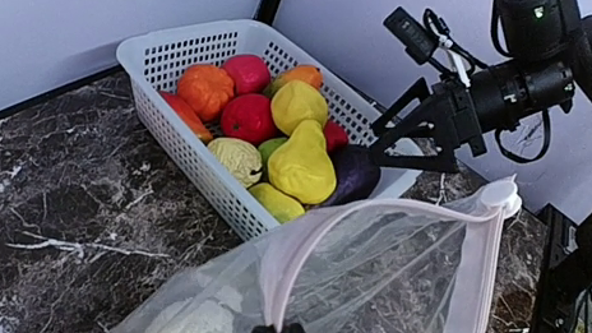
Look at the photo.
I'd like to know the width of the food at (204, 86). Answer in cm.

Close to 7 centimeters.

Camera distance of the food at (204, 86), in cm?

Maybe 57 centimeters.

